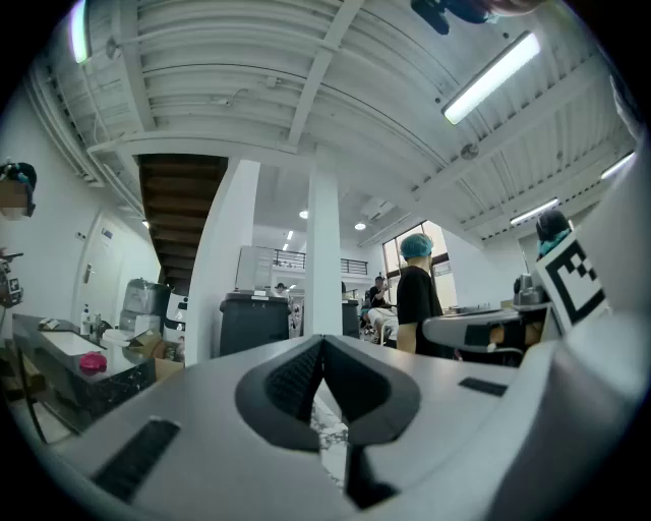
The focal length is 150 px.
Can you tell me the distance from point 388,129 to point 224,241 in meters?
1.932

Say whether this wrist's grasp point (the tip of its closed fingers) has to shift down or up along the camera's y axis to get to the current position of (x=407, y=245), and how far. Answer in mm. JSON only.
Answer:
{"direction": "up", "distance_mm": 125}

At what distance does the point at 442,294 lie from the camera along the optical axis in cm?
423.4

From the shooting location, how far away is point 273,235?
18.891 feet

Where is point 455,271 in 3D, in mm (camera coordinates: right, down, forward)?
(3820, 354, 3646)

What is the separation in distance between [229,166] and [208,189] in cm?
62.3

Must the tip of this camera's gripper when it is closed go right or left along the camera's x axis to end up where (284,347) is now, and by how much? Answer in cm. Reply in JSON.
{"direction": "left", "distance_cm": 3.1}

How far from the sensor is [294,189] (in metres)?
4.426

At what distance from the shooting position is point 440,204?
205.8cm

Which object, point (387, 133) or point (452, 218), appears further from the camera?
point (452, 218)

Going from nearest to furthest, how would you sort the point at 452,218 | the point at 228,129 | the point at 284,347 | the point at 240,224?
the point at 284,347 → the point at 228,129 → the point at 240,224 → the point at 452,218

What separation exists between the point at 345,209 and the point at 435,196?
120.01 inches

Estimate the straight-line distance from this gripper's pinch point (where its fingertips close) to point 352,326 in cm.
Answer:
137.5

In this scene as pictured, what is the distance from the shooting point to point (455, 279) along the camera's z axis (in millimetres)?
3621

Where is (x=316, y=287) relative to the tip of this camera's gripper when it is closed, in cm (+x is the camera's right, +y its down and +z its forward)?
(-5.2, 12.9, 86.0)

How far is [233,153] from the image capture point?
1.162 metres

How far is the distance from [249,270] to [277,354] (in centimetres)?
239.9

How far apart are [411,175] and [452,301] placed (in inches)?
170.24

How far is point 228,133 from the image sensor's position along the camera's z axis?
1015 mm

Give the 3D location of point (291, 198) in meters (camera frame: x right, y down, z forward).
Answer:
(-1.047, -1.956, 4.729)

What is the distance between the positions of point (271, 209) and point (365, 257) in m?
4.236

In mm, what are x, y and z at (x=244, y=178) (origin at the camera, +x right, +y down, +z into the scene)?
(-979, -999, 1650)

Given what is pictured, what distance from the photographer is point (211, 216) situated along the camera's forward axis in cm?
103.1

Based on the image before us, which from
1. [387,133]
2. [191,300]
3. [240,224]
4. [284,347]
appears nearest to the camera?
[284,347]

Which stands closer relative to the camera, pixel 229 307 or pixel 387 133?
pixel 229 307

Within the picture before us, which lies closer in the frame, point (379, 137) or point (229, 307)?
point (229, 307)

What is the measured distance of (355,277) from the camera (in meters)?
6.063
